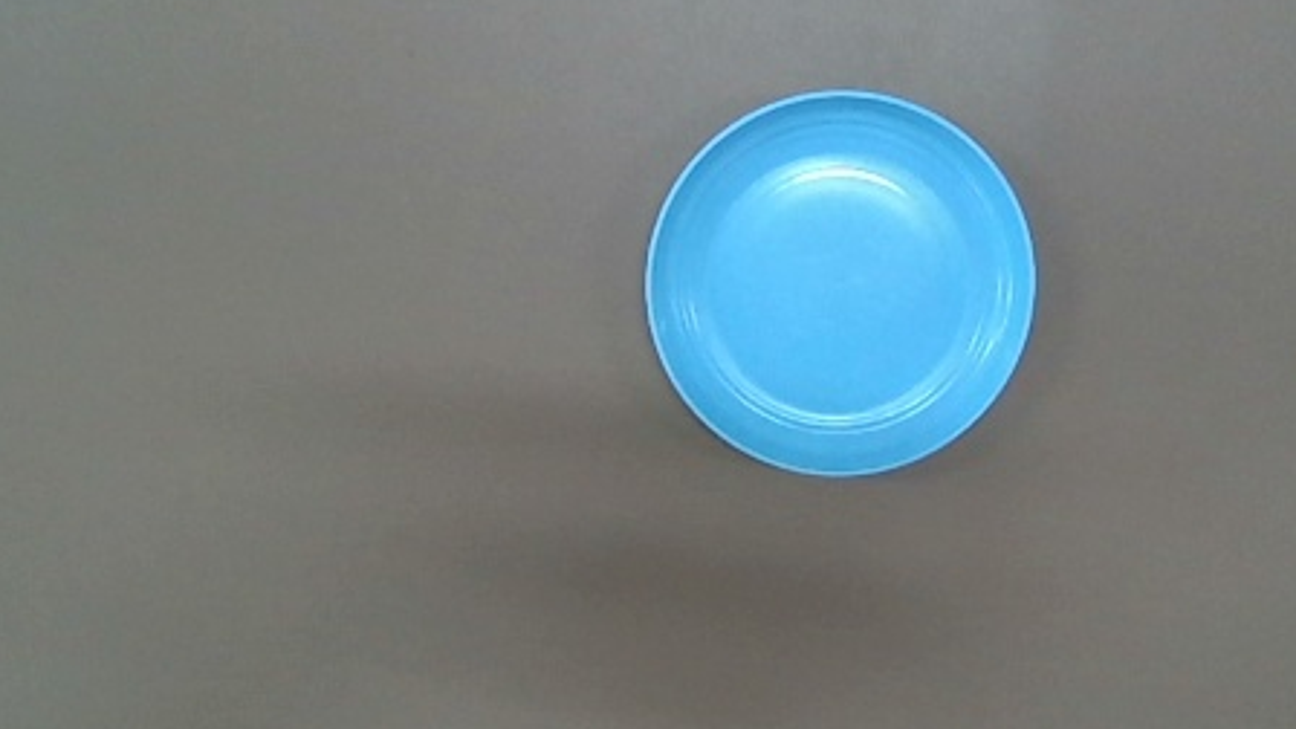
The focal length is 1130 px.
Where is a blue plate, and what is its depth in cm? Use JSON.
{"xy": [840, 264], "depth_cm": 58.5}
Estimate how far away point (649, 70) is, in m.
0.578
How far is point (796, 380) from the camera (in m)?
0.593
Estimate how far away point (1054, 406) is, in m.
0.603
